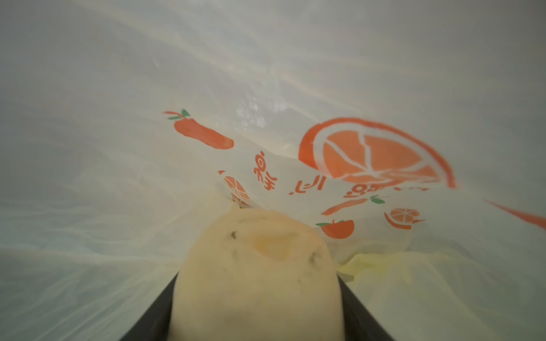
Judging by depth only, is the surface at (x=345, y=281) nearer to the viewer than the surface at (x=355, y=322)?
no
Please estimate how far the surface at (x=383, y=317) lies from the surface at (x=207, y=235).
27.8 cm
How much distance lies between the surface at (x=340, y=289) and the surface at (x=215, y=224), point to point?
6.0 cm
